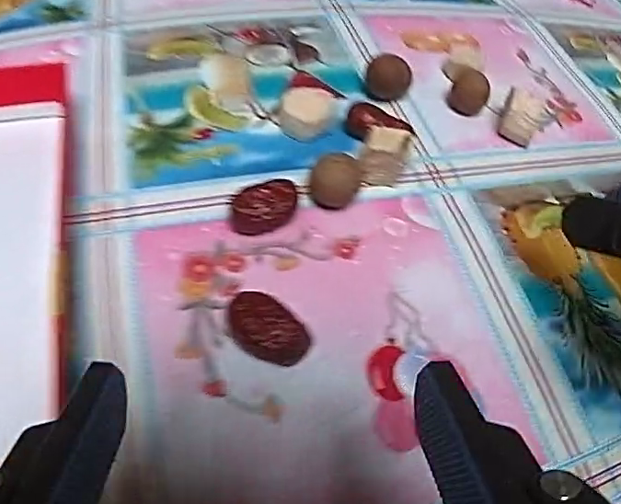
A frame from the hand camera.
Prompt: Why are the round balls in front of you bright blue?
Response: They aren't blue; they're brown.

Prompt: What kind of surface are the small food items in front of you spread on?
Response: A colourful patterned tablecloth

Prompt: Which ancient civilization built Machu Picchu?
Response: The Inca

Prompt: Looking at this photo, what's the depth of the date at <270, 328> in centimeters?
Response: Approx. 17 cm

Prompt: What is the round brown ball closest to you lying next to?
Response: It is lying next to a wrinkled dark red date and a pale, light-coloured chunk.

